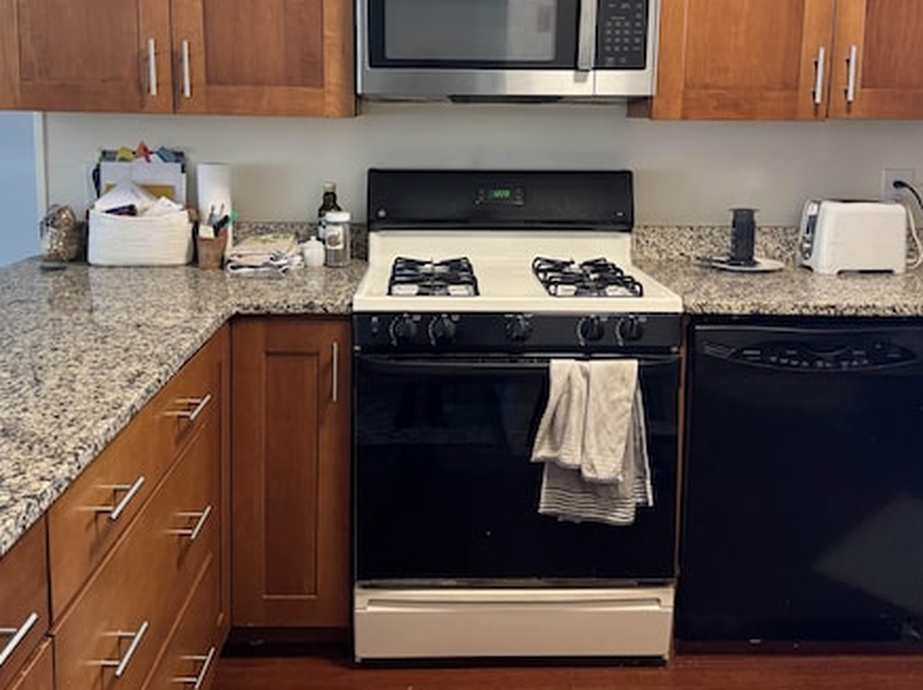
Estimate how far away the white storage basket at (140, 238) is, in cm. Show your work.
Opposite edges: (87, 238), (192, 239)
True span ~ 28.2 cm
Span in pixels = sqrt((192 - 87)**2 + (239 - 238)**2) = 105 px
Focal length ~ 860 px
Distance from the camera = focal length * true span / span in pixels = 860 * 28.2 / 105 = 231.0 cm
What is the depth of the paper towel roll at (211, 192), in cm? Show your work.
Opposite edges: (212, 163), (215, 221)
True span ~ 16.5 cm
Span in pixels = sqrt((215 - 212)**2 + (221 - 163)**2) = 58 px
Distance from the camera = focal length * true span / span in pixels = 860 * 16.5 / 58 = 244.7 cm
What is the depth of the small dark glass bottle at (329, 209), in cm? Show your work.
Opposite edges: (334, 183), (321, 241)
True span ~ 17.1 cm
Span in pixels = sqrt((334 - 321)**2 + (241 - 183)**2) = 59 px
Distance from the camera = focal length * true span / span in pixels = 860 * 17.1 / 59 = 249.3 cm
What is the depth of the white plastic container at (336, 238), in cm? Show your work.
Opposite edges: (336, 210), (336, 267)
True span ~ 15.7 cm
Span in pixels = 267 - 210 = 57 px
Distance from the camera = focal length * true span / span in pixels = 860 * 15.7 / 57 = 236.9 cm
